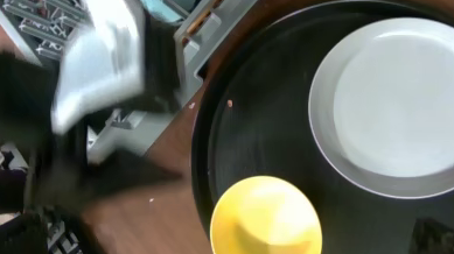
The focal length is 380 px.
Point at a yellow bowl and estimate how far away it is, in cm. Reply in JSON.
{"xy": [266, 231], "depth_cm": 43.3}
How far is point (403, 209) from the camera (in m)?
0.388
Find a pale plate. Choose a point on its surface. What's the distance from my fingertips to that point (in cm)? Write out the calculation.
Where the fingertips would meet: at (224, 234), depth ~ 9.5 cm
Pale plate: at (409, 98), depth ~ 40.2 cm
Ahead = object depth - fingertip depth = 40.2 - 9.5 = 30.7 cm
Right of the fingertips ~ 19.6 cm
Down from the fingertips ~ -3.2 cm
Distance = sqrt(ahead**2 + right**2 + down**2) = sqrt(30.7**2 + 19.6**2 + (-3.2)**2) = 36.6 cm
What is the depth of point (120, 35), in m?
0.197
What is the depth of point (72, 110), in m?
0.208
